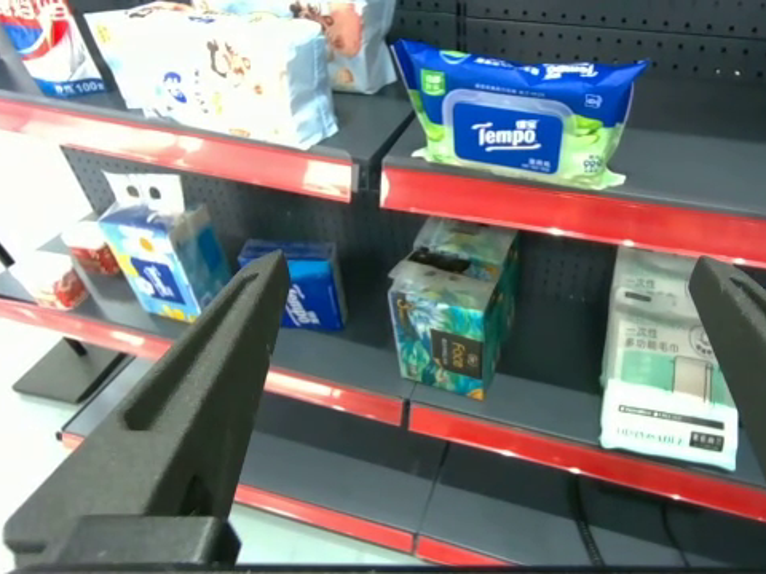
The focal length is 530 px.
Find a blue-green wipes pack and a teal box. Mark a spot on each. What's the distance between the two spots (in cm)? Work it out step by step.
Blue-green wipes pack: pixel (521, 104), depth ≈ 42.5 cm
Teal box: pixel (455, 303), depth ≈ 65.7 cm
Gap across the image ≈ 17.3 cm
Depth gap = 65.7 - 42.5 = 23.2 cm
Total distance = sqrt(gap across the image^2 + depth gap^2) = sqrt(17.3^2 + 23.2^2) = 28.9 cm
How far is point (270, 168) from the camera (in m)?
0.53
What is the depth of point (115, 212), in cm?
77.3
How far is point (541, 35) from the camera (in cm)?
66.8
